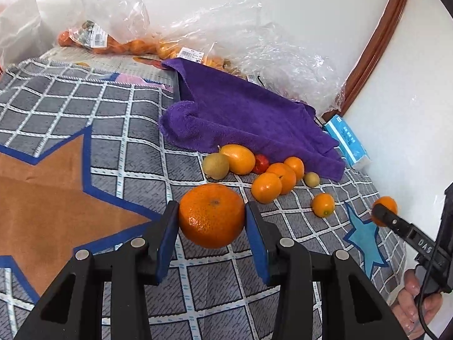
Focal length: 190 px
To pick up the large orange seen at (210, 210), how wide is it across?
38 mm

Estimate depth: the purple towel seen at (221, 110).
302 mm

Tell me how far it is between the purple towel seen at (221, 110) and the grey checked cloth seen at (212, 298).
262 mm

